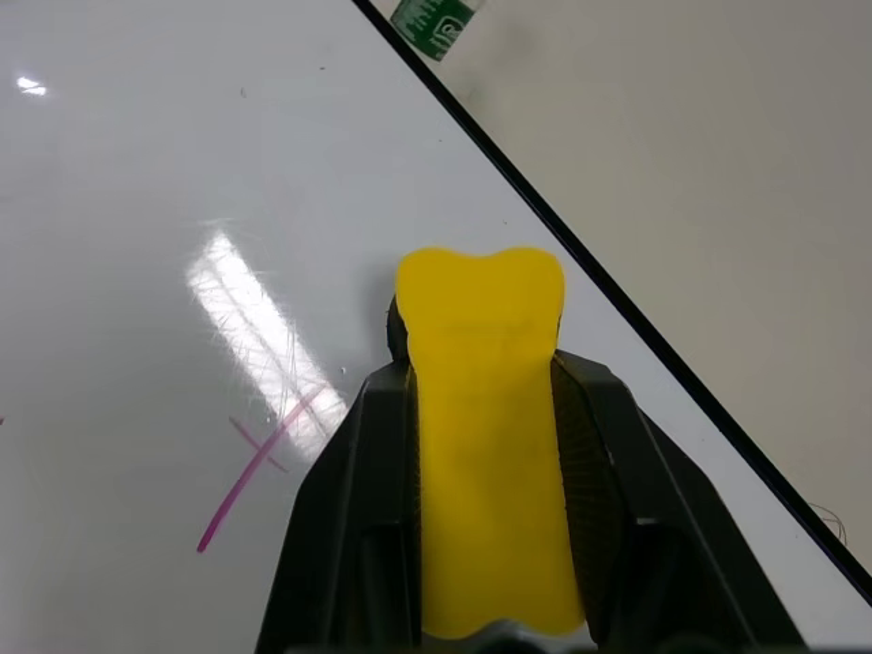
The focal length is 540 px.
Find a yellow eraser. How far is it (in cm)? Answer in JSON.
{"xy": [487, 450], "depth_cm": 8.6}
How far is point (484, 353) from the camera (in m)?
0.095
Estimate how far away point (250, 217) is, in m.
0.117
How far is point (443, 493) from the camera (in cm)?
8.2
